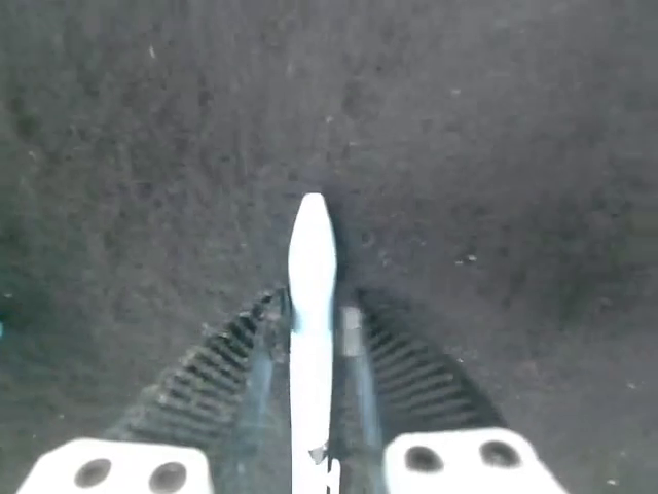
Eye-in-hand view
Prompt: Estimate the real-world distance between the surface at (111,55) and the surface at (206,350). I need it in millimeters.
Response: About 70 millimetres.

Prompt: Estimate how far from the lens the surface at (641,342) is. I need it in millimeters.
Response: About 130 millimetres.

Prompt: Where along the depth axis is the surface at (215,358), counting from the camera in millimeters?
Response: About 99 millimetres.

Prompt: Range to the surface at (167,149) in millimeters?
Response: About 115 millimetres.

